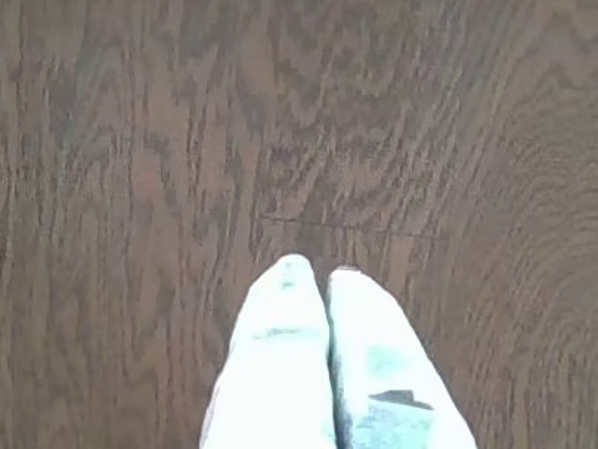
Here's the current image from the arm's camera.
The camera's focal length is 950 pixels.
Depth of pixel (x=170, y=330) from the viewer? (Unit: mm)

636mm

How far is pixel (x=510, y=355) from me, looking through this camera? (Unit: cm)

65.8cm

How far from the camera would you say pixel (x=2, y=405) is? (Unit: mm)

614mm

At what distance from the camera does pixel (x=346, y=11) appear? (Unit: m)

0.687m

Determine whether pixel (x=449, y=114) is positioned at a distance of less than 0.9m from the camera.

Yes

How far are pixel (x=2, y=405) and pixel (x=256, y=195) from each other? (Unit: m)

0.222m

